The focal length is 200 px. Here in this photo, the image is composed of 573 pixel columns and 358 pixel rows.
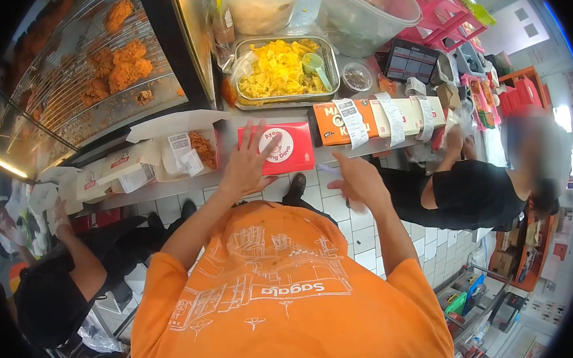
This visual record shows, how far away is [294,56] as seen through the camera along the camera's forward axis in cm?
49.5

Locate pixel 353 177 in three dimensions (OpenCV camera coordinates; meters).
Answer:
(0.122, -0.002, 0.357)

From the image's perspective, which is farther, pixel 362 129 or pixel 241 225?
pixel 362 129

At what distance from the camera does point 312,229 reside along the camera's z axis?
1.363ft

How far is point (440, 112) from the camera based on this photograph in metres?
0.55

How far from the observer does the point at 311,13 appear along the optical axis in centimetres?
54.1

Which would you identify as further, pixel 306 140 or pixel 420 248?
pixel 420 248

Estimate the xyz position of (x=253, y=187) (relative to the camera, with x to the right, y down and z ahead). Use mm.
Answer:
(-76, 19, 467)

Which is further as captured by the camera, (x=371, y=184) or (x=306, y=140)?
(x=306, y=140)

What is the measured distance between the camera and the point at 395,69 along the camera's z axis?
0.55 m

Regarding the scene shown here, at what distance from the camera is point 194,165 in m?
0.46

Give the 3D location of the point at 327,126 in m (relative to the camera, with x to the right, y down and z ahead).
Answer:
(0.104, -0.135, 0.498)

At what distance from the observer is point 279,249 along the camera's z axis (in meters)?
0.34

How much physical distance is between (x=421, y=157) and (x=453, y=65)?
0.58m

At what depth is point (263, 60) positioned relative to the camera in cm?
49.8

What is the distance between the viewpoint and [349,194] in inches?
14.43

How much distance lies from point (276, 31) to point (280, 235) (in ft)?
1.93

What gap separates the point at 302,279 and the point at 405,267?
202 millimetres

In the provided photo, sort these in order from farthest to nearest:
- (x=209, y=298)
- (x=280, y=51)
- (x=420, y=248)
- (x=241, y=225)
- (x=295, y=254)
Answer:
(x=420, y=248) > (x=280, y=51) > (x=241, y=225) > (x=295, y=254) > (x=209, y=298)

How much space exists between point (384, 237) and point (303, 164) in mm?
249

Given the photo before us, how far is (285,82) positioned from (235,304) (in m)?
0.51

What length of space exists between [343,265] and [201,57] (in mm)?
519

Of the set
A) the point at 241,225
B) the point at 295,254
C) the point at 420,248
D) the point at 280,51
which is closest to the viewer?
the point at 295,254
